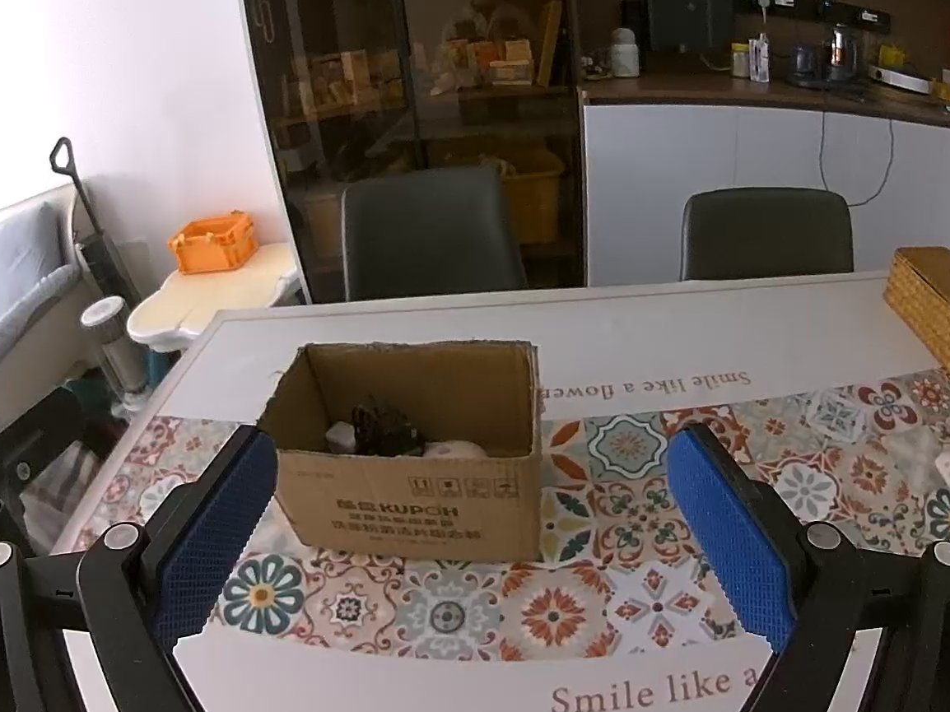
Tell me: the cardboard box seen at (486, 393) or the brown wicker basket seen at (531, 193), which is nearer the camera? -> cardboard box
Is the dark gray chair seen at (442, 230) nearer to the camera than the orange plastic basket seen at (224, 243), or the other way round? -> dark gray chair
